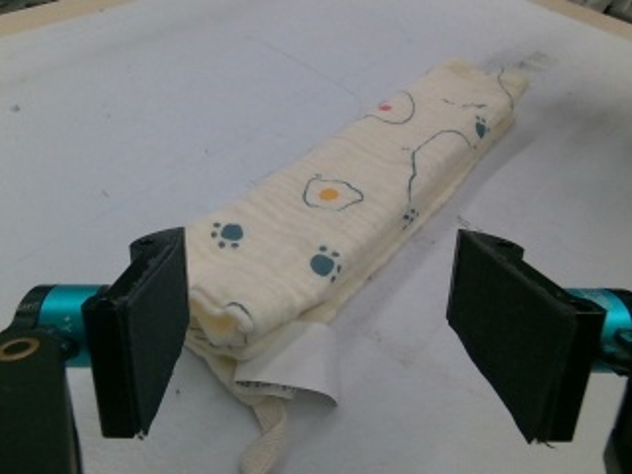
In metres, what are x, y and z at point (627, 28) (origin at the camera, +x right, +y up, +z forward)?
(0.344, 0.232, 0.506)

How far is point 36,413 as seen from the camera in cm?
5.0

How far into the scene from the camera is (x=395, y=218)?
216mm

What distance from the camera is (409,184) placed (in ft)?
0.741

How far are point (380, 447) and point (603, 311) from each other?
0.393ft

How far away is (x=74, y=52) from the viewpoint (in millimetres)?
307

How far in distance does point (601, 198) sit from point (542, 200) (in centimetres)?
4.5

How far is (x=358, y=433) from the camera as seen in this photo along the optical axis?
16.9 centimetres

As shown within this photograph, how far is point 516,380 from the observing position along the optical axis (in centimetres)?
8.2

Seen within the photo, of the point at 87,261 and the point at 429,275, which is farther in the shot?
the point at 429,275

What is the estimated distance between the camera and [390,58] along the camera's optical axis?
375 mm

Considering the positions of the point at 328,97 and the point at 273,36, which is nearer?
the point at 328,97

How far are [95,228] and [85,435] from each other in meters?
0.102

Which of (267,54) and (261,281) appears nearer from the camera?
(261,281)

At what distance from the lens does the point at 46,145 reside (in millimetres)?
241

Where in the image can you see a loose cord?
(265,449)

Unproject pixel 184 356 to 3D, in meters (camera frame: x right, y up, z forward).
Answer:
(-0.055, -0.050, 0.175)

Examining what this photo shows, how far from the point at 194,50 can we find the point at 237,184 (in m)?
0.157

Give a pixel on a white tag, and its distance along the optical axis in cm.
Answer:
(295, 372), 16.3 cm

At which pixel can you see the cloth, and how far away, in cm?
[332,208], 20.8 cm
